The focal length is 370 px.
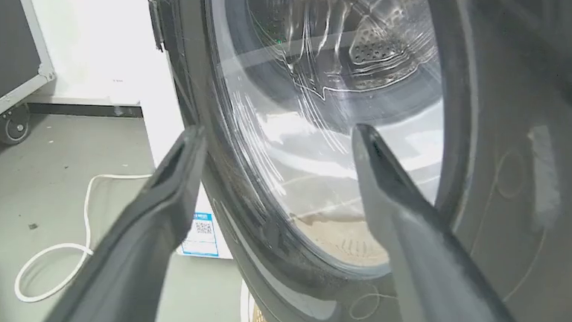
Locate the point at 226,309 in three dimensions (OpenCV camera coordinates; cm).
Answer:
(-10.2, 25.0, 64.9)

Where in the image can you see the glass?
(337, 80)

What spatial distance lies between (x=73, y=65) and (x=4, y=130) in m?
0.27

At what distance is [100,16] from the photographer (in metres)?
1.01

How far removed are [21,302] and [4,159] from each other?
567 millimetres

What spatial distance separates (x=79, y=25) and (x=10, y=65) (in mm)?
215

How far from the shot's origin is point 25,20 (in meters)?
0.99

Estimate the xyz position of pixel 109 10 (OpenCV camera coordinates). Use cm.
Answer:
(-50.8, -43.0, 99.6)

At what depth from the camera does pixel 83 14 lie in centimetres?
101.3

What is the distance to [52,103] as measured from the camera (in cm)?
121.5

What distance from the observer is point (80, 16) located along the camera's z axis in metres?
1.02

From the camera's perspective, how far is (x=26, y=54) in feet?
3.35

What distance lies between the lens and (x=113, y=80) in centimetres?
111.9

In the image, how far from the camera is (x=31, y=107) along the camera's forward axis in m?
1.24

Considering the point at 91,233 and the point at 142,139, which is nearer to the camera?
the point at 91,233

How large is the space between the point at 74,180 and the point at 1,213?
0.17m
